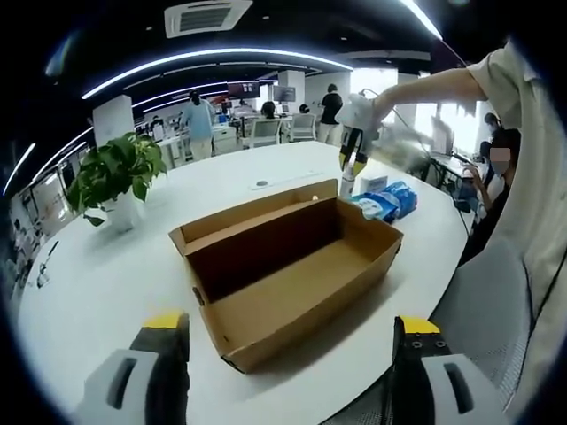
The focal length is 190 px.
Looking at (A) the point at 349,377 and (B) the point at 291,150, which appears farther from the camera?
(B) the point at 291,150

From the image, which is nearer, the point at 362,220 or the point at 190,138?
the point at 362,220

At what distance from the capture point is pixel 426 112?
9.172 ft

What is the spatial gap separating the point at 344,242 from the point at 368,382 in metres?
0.272

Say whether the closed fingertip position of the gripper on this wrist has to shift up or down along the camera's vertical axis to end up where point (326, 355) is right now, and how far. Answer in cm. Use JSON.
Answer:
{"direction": "down", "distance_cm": 11.4}

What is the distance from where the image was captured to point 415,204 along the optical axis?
50.1 centimetres

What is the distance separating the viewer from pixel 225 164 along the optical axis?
839 mm

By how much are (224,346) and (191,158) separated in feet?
9.941

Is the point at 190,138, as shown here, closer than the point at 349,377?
No

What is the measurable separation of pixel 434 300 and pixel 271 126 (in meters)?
2.632

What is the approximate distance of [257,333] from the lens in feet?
0.746

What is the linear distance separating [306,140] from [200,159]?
1898 millimetres

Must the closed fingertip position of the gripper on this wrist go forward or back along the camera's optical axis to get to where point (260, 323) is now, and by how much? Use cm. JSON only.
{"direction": "forward", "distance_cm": 11.6}

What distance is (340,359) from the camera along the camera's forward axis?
7.72 inches

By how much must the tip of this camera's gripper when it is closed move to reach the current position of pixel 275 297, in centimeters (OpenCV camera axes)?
(-2.3, 5.4, 15.3)

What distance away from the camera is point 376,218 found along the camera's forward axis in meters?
0.294

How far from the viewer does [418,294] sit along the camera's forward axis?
0.266 m

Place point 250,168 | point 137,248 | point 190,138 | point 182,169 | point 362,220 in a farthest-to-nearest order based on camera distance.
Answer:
1. point 190,138
2. point 182,169
3. point 250,168
4. point 137,248
5. point 362,220

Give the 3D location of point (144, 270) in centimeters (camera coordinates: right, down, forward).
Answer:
(-32.1, 8.7, 30.7)

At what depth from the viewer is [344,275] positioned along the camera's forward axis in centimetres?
31.0

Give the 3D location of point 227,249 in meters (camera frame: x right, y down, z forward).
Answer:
(-0.097, 0.028, 0.265)

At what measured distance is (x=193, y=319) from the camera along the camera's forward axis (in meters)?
0.238

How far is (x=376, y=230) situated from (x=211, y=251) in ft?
0.879

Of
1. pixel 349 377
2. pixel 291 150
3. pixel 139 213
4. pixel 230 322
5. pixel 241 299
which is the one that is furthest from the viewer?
pixel 291 150

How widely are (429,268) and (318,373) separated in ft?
0.993

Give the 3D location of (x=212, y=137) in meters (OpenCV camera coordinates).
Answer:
(-1.210, -1.404, 2.385)

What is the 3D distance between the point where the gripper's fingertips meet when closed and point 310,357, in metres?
0.141
